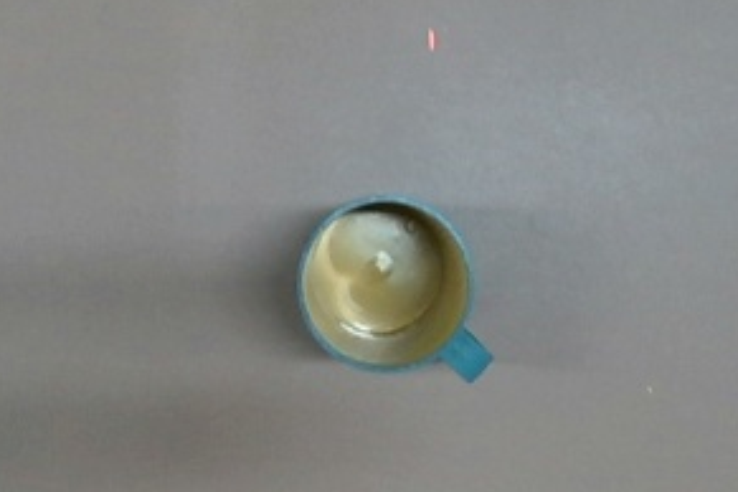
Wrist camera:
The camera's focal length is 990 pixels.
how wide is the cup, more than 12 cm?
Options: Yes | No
No
